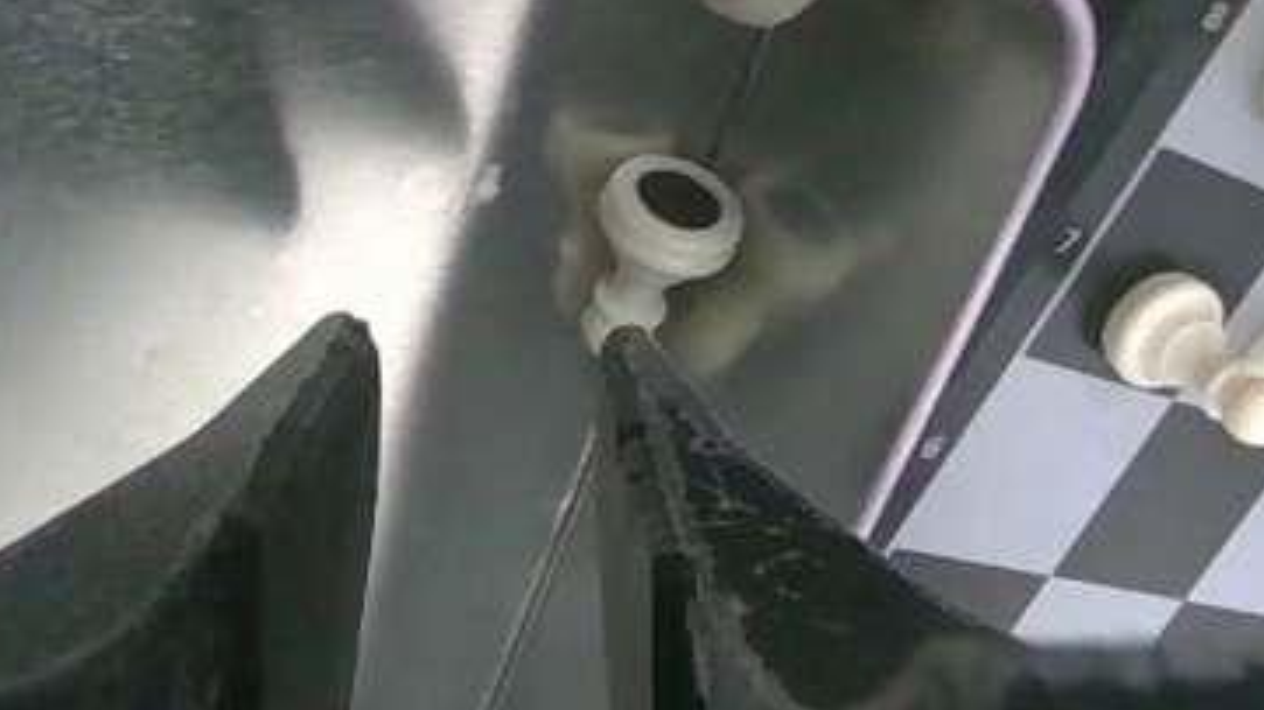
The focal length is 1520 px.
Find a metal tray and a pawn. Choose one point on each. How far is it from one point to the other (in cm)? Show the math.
Metal tray: pixel (61, 12), depth ≈ 14.3 cm
Pawn: pixel (1164, 327), depth ≈ 19.0 cm
Difference across the image ≈ 12.9 cm
Depth difference = 19.0 - 14.3 = 4.7 cm
Straight-line distance = √(difference across the image² + depth difference²) = √(12.9² + 4.7²) = 13.7 cm
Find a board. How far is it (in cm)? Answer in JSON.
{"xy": [1090, 519], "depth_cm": 21.4}
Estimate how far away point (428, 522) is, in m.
0.189
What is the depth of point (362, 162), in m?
0.162
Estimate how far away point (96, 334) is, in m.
0.161
